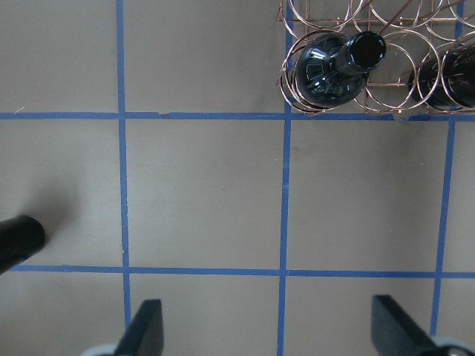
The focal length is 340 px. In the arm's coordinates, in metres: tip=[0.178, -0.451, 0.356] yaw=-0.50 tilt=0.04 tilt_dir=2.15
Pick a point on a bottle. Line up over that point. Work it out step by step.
Bottle: at (334, 64)
Where the gripper would land: (257, 199)
Gap right in the picture ≈ 0.065 m
Gap up in the picture ≈ 0.142 m
Picture right, in the arm's axes = (cos(yaw), sin(yaw)) = (cos(-0.50), sin(-0.50)) = (0.878, -0.479)
Picture up, in the arm's axes = (-sin(yaw), cos(yaw)) = (0.479, 0.878)
Move = gap right · picture right + gap up · picture up = 0.065 · (0.878, -0.479) + 0.142 · (0.479, 0.878) = (0.125, 0.094) m
Goal = tip + move = (0.178, -0.451) + (0.125, 0.094) = (0.303, -0.357) m
Distance to move = √(0.125² + 0.094²) = 0.156 m
Lined up already (within 0.02 m)? 0.156 ≥ 0.02, so no
